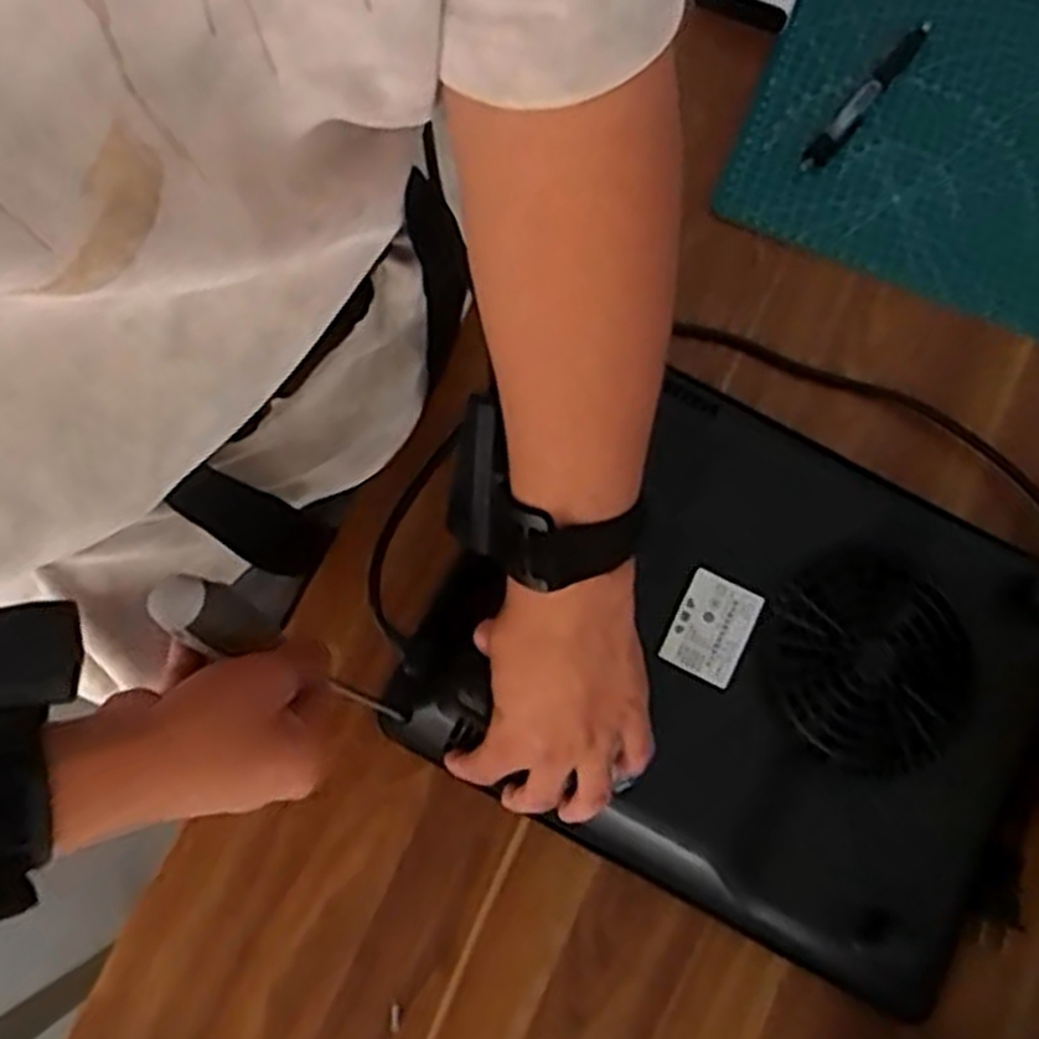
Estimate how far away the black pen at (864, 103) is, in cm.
65.2
